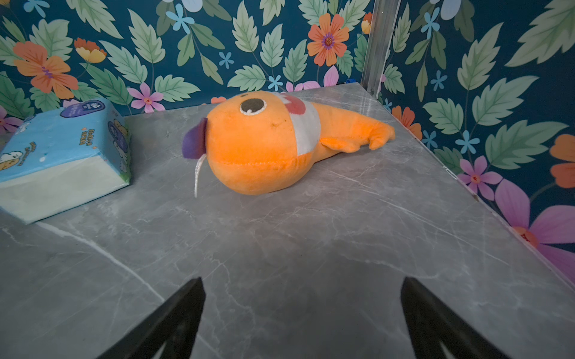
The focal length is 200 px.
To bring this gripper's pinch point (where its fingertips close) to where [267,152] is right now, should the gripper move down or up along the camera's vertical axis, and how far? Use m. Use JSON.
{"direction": "up", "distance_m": 0.067}

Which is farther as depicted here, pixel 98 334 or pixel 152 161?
pixel 152 161

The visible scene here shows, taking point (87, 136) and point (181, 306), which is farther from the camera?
point (87, 136)

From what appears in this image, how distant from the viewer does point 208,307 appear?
162 mm

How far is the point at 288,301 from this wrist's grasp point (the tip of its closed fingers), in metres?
0.085

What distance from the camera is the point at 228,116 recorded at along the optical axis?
172 millimetres

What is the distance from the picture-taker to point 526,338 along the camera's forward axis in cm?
14.5

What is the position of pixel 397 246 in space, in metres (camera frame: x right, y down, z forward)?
(0.093, 0.066, 0.194)

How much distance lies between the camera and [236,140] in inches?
6.57

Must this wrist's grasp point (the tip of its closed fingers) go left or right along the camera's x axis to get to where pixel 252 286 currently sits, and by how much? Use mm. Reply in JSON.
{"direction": "left", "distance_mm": 41}

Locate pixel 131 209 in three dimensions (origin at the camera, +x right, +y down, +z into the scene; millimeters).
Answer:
(-194, 39, 229)

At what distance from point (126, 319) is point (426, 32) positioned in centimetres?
50.3

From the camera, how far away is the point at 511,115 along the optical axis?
0.241 metres

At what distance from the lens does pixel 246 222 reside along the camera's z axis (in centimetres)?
21.4

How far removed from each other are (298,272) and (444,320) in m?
0.127

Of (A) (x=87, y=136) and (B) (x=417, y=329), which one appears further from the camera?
(A) (x=87, y=136)

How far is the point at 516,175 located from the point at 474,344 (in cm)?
28.7

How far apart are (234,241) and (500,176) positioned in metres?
0.339

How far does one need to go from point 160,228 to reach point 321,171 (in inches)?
7.52

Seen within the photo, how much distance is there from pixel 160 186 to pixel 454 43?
1.447 ft

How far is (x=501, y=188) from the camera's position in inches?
10.45

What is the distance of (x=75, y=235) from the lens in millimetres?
210

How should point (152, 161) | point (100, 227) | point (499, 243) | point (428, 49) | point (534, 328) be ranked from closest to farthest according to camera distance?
point (534, 328) < point (499, 243) < point (100, 227) < point (152, 161) < point (428, 49)

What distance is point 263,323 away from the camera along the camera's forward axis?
0.154 m

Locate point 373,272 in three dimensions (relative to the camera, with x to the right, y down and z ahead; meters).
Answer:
(0.064, 0.082, 0.178)

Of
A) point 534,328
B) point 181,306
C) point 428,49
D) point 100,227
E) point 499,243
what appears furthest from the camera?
point 428,49

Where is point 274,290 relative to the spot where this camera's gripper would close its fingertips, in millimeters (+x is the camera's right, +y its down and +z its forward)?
(-21, 42, 75)
